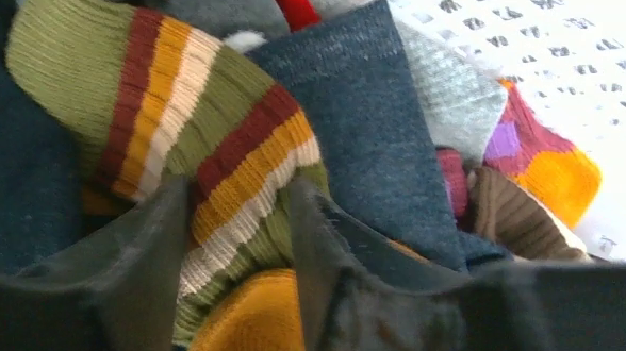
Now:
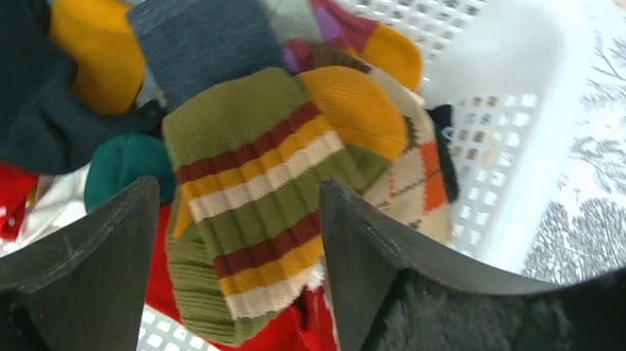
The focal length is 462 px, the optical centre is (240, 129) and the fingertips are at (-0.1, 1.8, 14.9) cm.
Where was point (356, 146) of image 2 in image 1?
out of view
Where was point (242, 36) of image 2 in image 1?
[386, 157]
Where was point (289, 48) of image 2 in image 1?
[445, 176]
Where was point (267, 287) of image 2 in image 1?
out of view
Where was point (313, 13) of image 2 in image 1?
[495, 127]
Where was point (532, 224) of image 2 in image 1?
out of view
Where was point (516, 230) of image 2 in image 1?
out of view
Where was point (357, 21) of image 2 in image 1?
[546, 139]
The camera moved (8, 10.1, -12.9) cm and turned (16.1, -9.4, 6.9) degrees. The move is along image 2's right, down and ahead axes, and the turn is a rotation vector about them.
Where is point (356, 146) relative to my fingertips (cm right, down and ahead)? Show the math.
Match in image 1: out of view, so can't triangulate
Estimated depth ≈ 22.3 cm
Right of the camera = (x − centre x) × depth / focal length = (356 − 240) × 22.3 / 462 = 5.6 cm
Down from the camera = (y − centre y) × depth / focal length = (146 − 129) × 22.3 / 462 = 0.8 cm
From the fingertips = (right, down, depth) − fingertips = (5.6, 0.8, 22.3) − (-0.1, 1.8, 14.9) = (5.7, -1.0, 7.4) cm
Between the fingers? no
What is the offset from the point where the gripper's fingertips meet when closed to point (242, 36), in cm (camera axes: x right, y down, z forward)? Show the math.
Match in image 1: (386, 157)
Lens distortion: small
Corrected for the turn = (386, 157) rotated by (-16.1, 9.4, -6.9) degrees = (497, 275)
Shift in x = 497 − 242 = 255 px
Pixels from centre = 497 − 240 = 257 px
Depth = (focal length × move right − pixels from centre × move ahead) / shift = (462 × 8 − 257 × (-12.9)) / 255 = (3696 − (-3315.3)) / 255 = 7011.3 / 255 = 27.5 cm
Right of the camera = (x − centre x) × depth / focal length = (242 − 240) × 27.5 / 462 = 0.1 cm
Down from the camera = (y − centre y) × depth / focal length = (36 − 129) × 27.5 / 462 = -5.5 cm
From the fingertips = (right, down, depth) − fingertips = (0.1, -5.5, 27.5) − (-0.1, 1.8, 14.9) = (0.2, -7.3, 12.6) cm
Between the fingers? no
